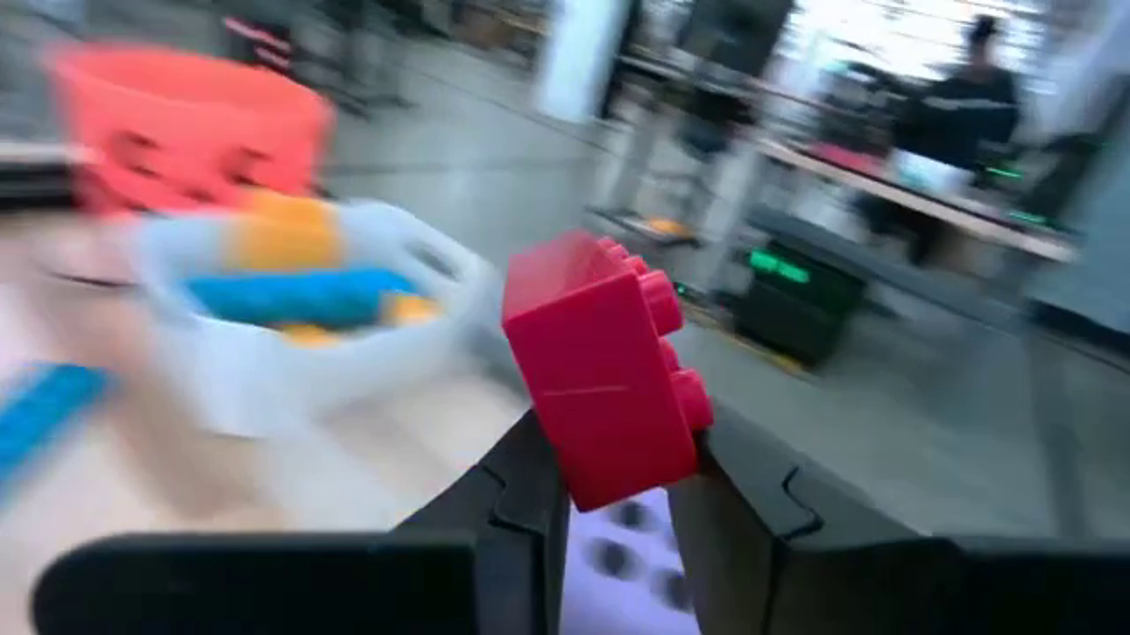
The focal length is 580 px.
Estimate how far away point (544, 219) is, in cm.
322.4
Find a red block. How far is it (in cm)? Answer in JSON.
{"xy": [590, 307], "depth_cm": 7.8}
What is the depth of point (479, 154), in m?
3.97
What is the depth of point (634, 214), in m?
3.66
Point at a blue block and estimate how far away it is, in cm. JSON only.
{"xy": [60, 388], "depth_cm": 30.5}
